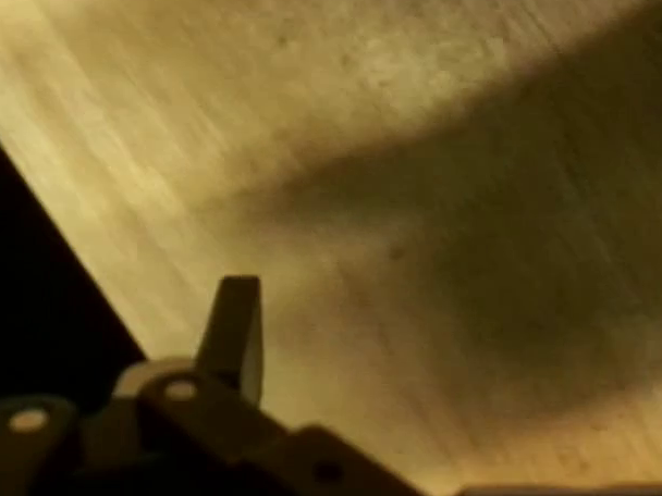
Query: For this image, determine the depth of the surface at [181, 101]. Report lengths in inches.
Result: about 9.3 inches
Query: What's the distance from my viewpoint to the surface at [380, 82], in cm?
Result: about 22.1 centimeters
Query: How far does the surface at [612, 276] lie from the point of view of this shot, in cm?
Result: about 22.7 centimeters
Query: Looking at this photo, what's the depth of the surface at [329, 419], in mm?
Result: about 265 millimeters
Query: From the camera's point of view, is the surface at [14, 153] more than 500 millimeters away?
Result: no
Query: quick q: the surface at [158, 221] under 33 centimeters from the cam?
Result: yes
